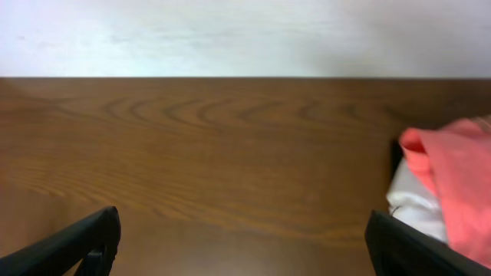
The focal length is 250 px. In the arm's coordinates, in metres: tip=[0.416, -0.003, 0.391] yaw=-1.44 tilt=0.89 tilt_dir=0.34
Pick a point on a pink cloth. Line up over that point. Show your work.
Pink cloth: at (447, 152)
Going straight down, the gripper lands at: (298, 247)
Error right in the image ~ 0.200 m
Error up in the image ~ 0.105 m
Image right, in the arm's axes = (cos(yaw), sin(yaw)) = (cos(-1.44), sin(-1.44)) = (0.130, -0.991)
Image up, in the arm's axes = (-sin(yaw), cos(yaw)) = (0.991, 0.130)
Move = error right * image right + error up * image up = 0.200 * (0.130, -0.991) + 0.105 * (0.991, 0.130) = (0.130, -0.185) m
New position = tip + move = (0.416, -0.003) + (0.130, -0.185) = (0.546, -0.188) m
Distance to move = sqrt(0.130**2 + (-0.185)**2) = 0.226 m
Lined up before the move (within 0.02 m)? 0.226 >= 0.02, so no
